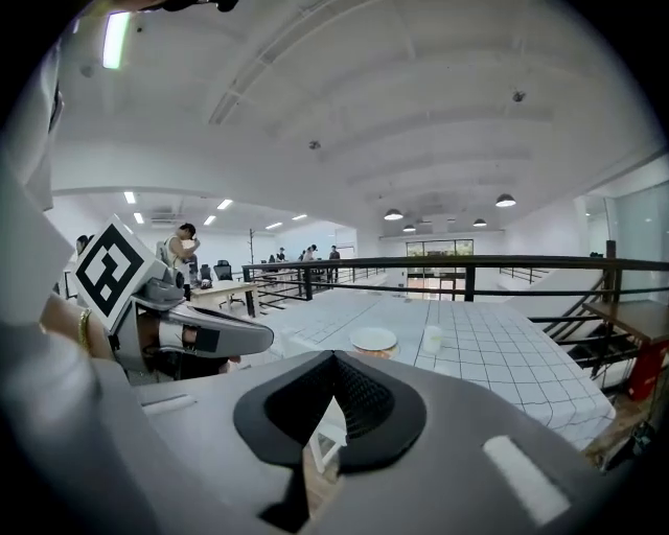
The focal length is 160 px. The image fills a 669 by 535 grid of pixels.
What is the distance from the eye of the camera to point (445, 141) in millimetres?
2288

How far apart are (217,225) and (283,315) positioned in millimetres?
5463

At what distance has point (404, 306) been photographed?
0.800 meters

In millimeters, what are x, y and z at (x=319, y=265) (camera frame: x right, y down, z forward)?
(-141, -54, 1451)

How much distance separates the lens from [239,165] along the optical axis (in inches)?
84.45

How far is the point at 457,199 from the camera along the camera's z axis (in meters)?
3.951

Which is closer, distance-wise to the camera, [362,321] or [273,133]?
[362,321]

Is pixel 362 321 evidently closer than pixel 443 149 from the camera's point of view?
Yes

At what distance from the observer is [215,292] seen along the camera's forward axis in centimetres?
153.5

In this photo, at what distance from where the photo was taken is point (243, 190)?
2387mm

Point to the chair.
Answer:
(323, 431)

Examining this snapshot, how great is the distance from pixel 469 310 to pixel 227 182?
3278 mm

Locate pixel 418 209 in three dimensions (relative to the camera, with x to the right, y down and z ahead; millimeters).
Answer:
(2868, -2133, 4821)

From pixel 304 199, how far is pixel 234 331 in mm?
3939

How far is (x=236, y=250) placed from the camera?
4710 mm

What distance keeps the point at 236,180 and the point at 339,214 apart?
3001mm

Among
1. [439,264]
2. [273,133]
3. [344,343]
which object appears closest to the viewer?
[344,343]

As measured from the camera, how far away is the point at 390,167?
3376 mm
